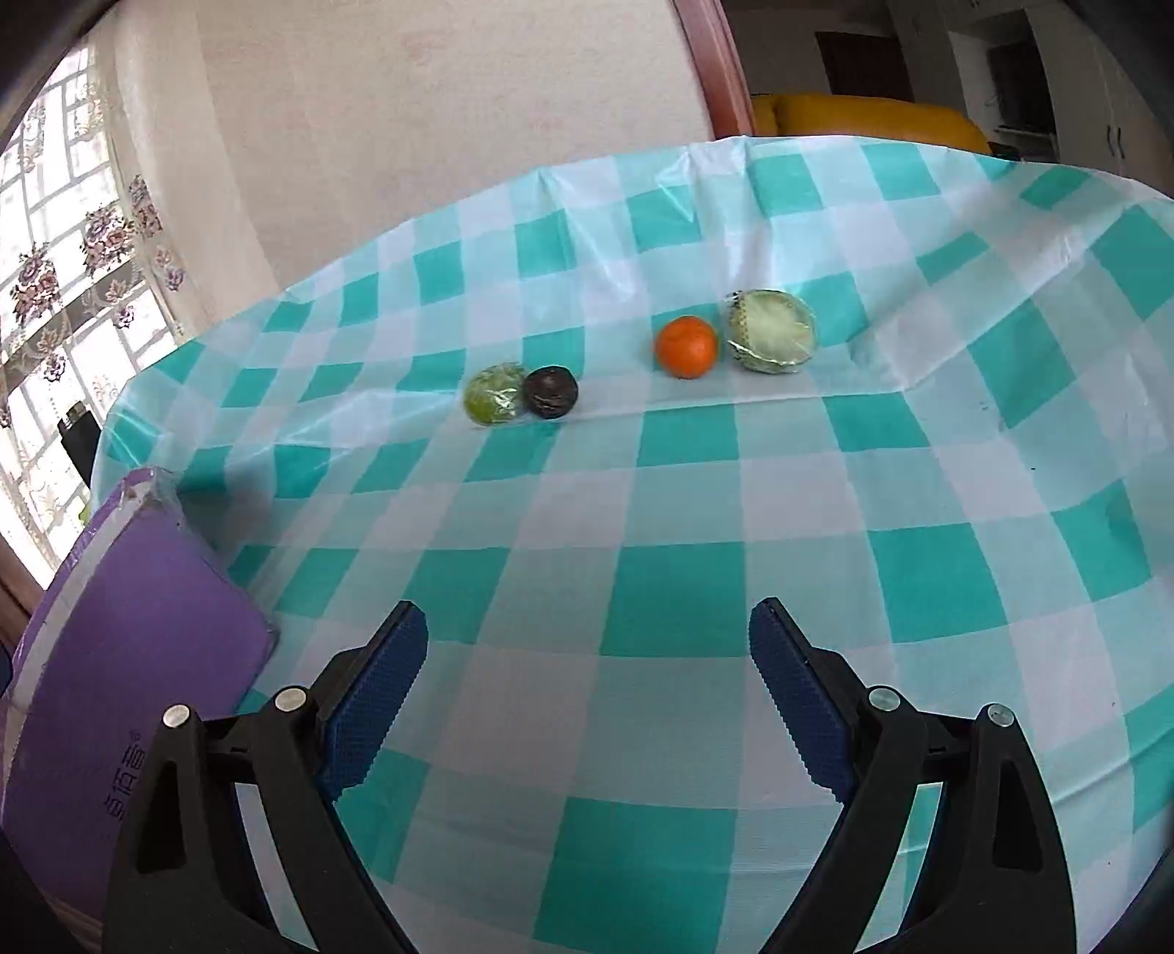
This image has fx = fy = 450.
For the dark plum-like fruit @ [551, 394], the width is 3.9 centimetres.
Measured in 3D, the distance from the larger wrapped pale-green fruit @ [771, 332] to the orange @ [686, 346] is 5.8 centimetres.
